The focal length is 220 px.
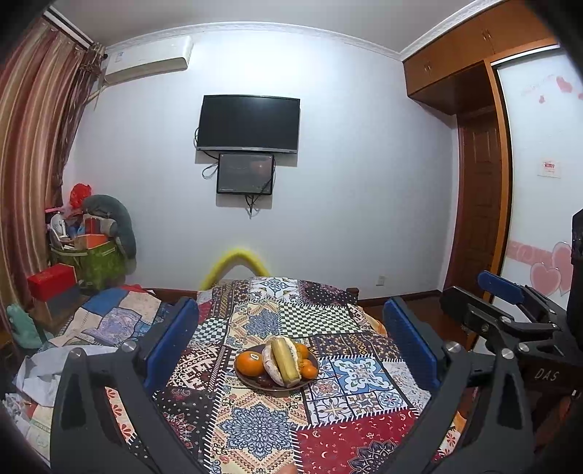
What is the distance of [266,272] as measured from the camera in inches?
67.61

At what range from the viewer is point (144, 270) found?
5.079 ft

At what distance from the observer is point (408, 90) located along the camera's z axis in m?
1.61

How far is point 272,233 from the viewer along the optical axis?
1.68 m

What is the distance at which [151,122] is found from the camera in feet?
4.42

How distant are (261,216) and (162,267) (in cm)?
90.1

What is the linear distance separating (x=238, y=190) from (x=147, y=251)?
904 millimetres

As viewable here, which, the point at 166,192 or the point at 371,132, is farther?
the point at 371,132

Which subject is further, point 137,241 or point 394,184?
point 394,184

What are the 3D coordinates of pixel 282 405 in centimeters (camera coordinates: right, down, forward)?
(-2.0, 33.4, 34.7)

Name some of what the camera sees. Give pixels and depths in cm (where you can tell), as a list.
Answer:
- large orange (250,363): 41.1 cm
- patchwork cloth (255,430)
- wooden door (481,190): 149.1 cm
- long yellow fruit (285,361): 40.7 cm
- yellow curved bar (237,261): 164.8 cm

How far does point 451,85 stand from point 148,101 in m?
2.49

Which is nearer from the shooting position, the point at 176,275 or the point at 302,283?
the point at 302,283

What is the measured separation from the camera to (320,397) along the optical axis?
0.37 m

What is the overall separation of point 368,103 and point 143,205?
6.633ft

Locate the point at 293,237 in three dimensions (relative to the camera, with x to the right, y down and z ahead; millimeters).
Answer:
(10, 16, 1715)

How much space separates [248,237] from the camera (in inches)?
65.23

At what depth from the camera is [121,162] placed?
135.4 cm
